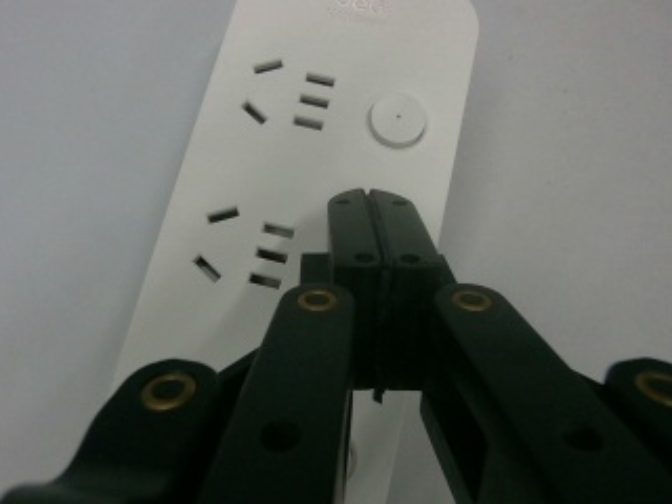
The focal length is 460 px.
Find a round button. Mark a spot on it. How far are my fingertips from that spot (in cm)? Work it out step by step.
Where the fingertips would meet: at (374, 260), depth ≈ 11.2 cm
Round button: at (397, 118), depth ≈ 11.9 cm
Ahead = object depth − fingertip depth = 11.9 − 11.2 = 0.7 cm
Right of the fingertips ≈ 0.7 cm
Down from the fingertips ≈ -3.7 cm
Distance = √(ahead² + right² + down²) = √(0.7² + 0.7² + (-3.7)²) = 3.8 cm
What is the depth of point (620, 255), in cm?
14.5
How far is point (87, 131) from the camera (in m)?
0.151
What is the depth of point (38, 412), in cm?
13.3
